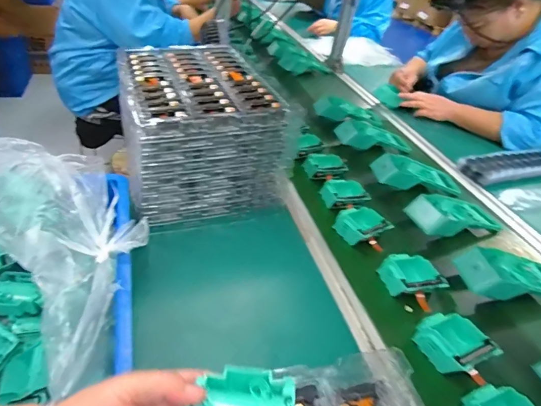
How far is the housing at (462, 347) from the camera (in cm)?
52.8
